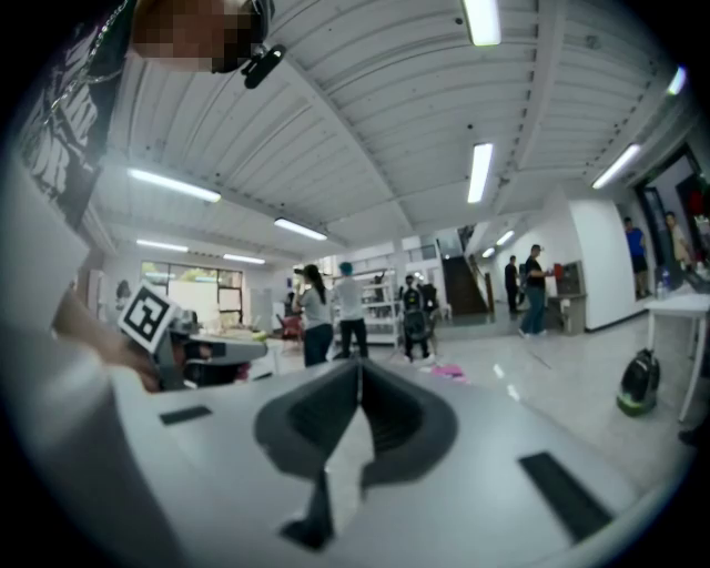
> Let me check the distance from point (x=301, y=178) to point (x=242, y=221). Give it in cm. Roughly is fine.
Roughly 180 cm.
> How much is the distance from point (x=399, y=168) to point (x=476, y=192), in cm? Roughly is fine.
Roughly 114 cm.
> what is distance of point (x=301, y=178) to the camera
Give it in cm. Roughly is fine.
Roughly 209 cm.
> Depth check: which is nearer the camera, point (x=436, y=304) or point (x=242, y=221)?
Point (x=242, y=221).
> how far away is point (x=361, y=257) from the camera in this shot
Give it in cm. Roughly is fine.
Roughly 541 cm.
